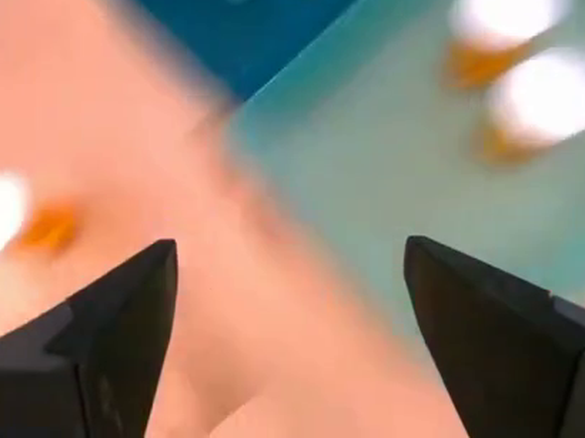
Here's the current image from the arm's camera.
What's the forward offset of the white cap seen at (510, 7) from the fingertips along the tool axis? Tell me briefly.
Something like 16.7 centimetres.

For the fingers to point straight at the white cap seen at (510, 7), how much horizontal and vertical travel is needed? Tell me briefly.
That's 12.5 centimetres right and 5.6 centimetres up.

